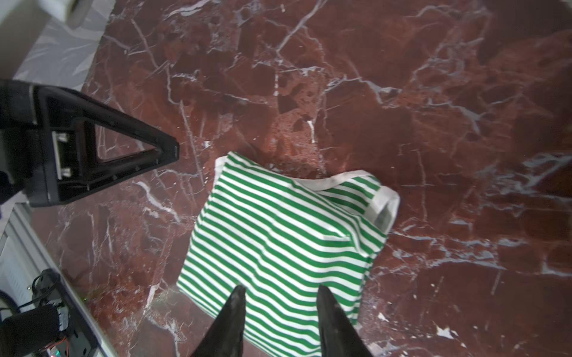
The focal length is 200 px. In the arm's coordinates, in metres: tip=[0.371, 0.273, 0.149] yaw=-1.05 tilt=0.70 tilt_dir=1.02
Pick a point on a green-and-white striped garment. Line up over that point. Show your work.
Green-and-white striped garment: at (284, 234)
Where the gripper would land: (313, 255)
Offset right in the image ≈ -0.028 m
Offset up in the image ≈ 0.014 m
Image right, in the arm's axes = (cos(yaw), sin(yaw)) = (cos(-1.05), sin(-1.05)) = (0.498, -0.867)
Image up, in the arm's axes = (-sin(yaw), cos(yaw)) = (0.867, 0.498)
Move = offset right × image right + offset up × image up = -0.028 × (0.498, -0.867) + 0.014 × (0.867, 0.498) = (-0.002, 0.031) m
New position = tip + move = (0.371, 0.273) + (-0.002, 0.031) = (0.369, 0.304) m
Length of the move = √((-0.002)² + 0.031²) = 0.031 m
Lined up already (within 0.02 m)? 0.031 ≥ 0.02, so no
